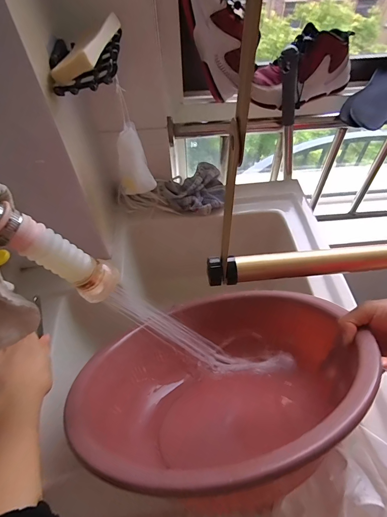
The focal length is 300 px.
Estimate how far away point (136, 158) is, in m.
0.477
